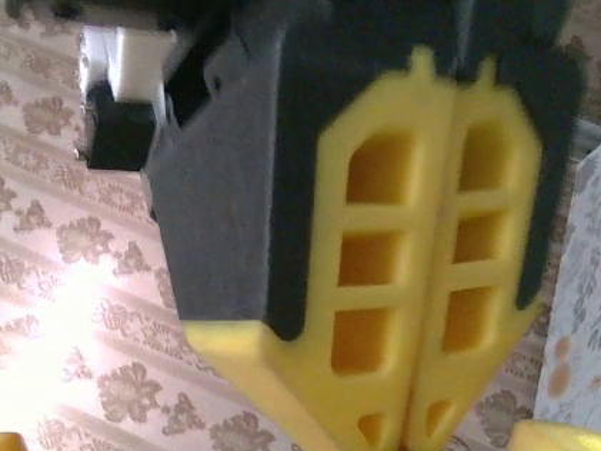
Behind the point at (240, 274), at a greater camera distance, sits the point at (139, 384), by 0.527 meters.
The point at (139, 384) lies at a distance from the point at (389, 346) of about 0.579 meters.
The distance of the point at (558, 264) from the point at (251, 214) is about 0.761 meters.
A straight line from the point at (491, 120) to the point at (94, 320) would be 0.616 meters long.
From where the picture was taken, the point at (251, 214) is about 0.068 meters away.
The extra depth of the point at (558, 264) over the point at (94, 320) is 0.125 meters.
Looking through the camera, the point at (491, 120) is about 0.079 meters away.
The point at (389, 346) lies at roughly 0.078 meters from the camera.
